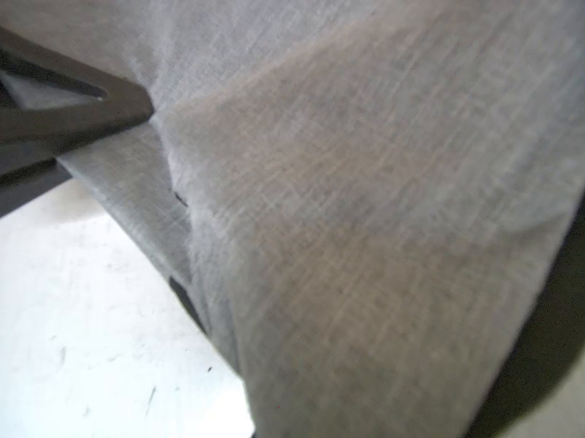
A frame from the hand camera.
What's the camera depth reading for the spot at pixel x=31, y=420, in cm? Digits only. 13.4
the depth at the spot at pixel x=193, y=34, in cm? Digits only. 10.0
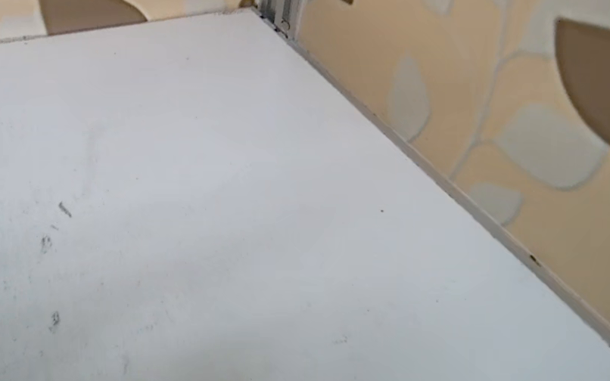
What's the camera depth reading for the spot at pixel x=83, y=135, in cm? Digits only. 34.8
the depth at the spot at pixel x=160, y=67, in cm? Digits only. 43.8
